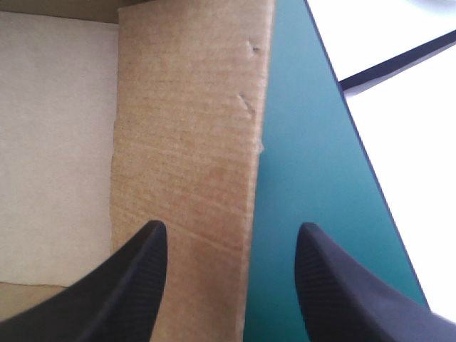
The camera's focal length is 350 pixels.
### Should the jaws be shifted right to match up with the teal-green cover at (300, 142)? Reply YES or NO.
YES

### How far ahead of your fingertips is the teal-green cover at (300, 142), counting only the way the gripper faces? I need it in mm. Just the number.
90

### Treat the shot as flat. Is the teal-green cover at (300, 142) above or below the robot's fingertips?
above

